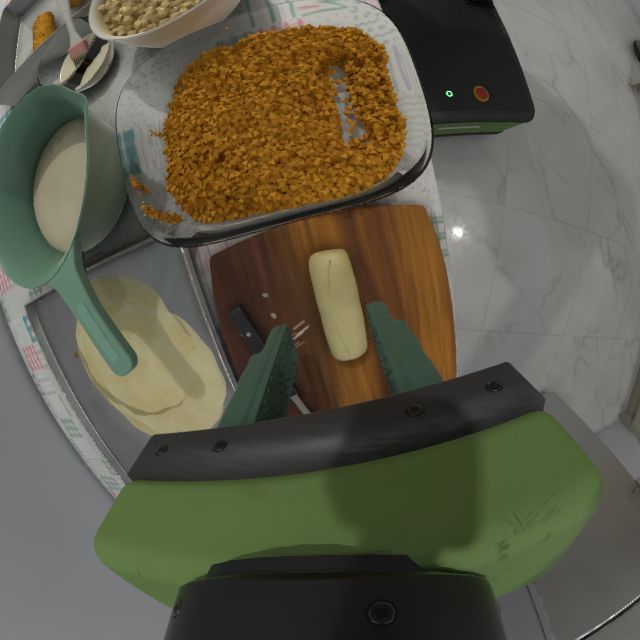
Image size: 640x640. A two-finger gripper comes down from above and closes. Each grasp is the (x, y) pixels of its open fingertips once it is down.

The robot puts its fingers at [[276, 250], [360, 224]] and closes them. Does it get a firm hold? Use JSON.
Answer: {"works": false, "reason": "slips"}

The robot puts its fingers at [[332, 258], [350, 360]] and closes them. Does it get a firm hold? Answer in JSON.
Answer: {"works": false, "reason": "finger_hits_object"}

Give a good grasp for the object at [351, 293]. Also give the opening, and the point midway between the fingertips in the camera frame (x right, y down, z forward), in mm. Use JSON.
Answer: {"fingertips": [[306, 309], [373, 295]], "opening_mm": 53, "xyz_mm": [15, -14, 228]}

